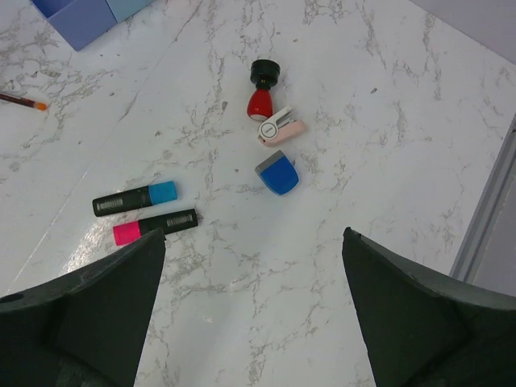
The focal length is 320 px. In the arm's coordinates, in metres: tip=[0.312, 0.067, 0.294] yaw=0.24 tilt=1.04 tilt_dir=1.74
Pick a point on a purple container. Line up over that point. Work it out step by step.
Purple container: at (79, 20)
Where the gripper would land: (229, 245)
Gap right in the image ≈ -0.194 m
Gap up in the image ≈ 0.278 m
Image right, in the arm's axes = (cos(yaw), sin(yaw)) = (cos(0.24), sin(0.24)) = (0.971, 0.238)
Image up, in the arm's axes = (-sin(yaw), cos(yaw)) = (-0.238, 0.971)
Move = gap right · image right + gap up · image up = -0.194 · (0.971, 0.238) + 0.278 · (-0.238, 0.971) = (-0.255, 0.224) m
Goal = tip + move = (0.312, 0.067) + (-0.255, 0.224) = (0.057, 0.291) m
Length of the move = √((-0.255)² + 0.224²) = 0.339 m
Lined up before the move (within 0.02 m)? 0.339 ≥ 0.02, so no
